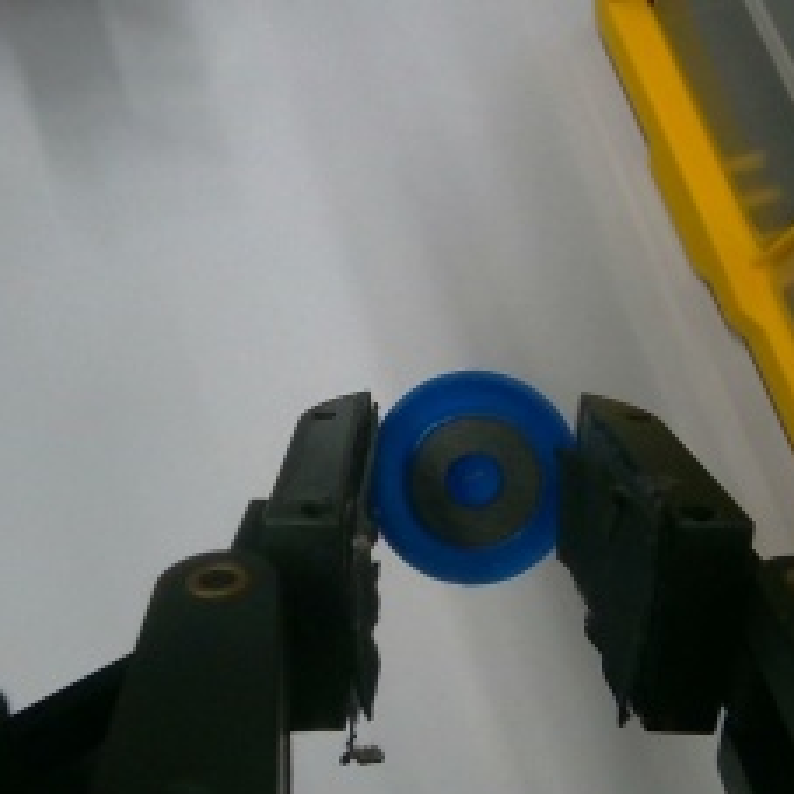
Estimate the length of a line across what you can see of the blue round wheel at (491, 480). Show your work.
Physical span ≈ 2.2 cm
Endpoints: (374, 460), (557, 492)
Span in pixels = √((557 − 374)² + (492 − 460)²) = 186 px
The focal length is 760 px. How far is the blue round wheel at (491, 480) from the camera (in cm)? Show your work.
Distance from the camera = focal length × physical span / span in pixels = 760 × 2.2 / 186 = 9.0 cm
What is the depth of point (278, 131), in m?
0.317
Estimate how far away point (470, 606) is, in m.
0.279
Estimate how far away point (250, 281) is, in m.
0.304
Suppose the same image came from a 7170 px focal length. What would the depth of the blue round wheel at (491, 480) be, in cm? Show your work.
Distance from the camera = focal length × physical span / span in pixels = 7170 × 2.2 / 186 = 84.8 cm
